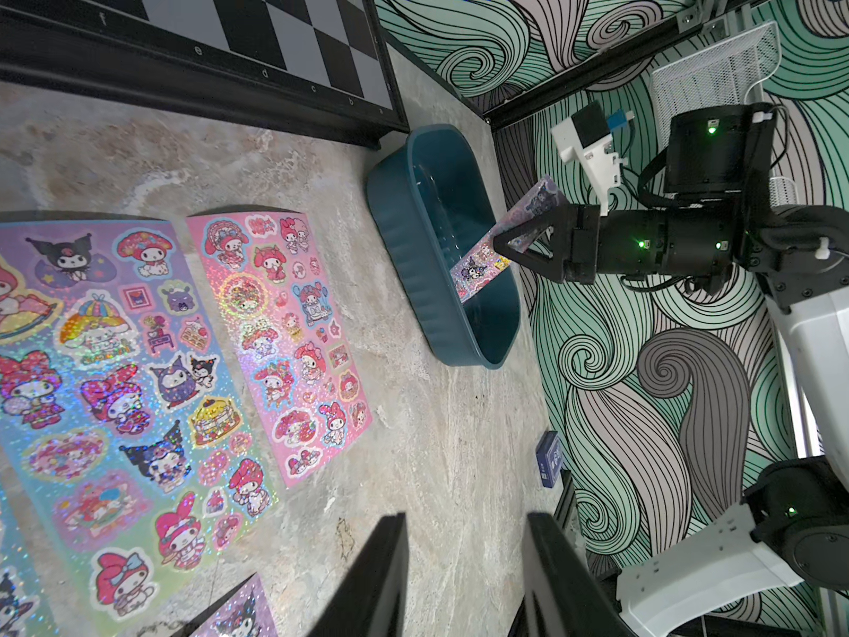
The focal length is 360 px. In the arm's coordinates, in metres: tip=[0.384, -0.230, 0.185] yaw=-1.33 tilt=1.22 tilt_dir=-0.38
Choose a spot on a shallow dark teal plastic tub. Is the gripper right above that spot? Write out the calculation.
Shallow dark teal plastic tub: at (432, 182)
Spot straight below the gripper: (171, 509)
Offset right in the image ≈ 0.185 m
Offset up in the image ≈ 0.344 m
Image right, in the arm's axes = (cos(yaw), sin(yaw)) = (cos(-1.33), sin(-1.33)) = (0.238, -0.971)
Image up, in the arm's axes = (-sin(yaw), cos(yaw)) = (0.971, 0.238)
Move = offset right × image right + offset up × image up = 0.185 × (0.238, -0.971) + 0.344 × (0.971, 0.238) = (0.378, -0.098) m
Target = tip + move = (0.384, -0.230) + (0.378, -0.098) = (0.762, -0.328) m
Length of the move = √(0.378² + (-0.098)²) = 0.390 m
Lined up (within 0.02 m)? 0.390 ≥ 0.02, so no
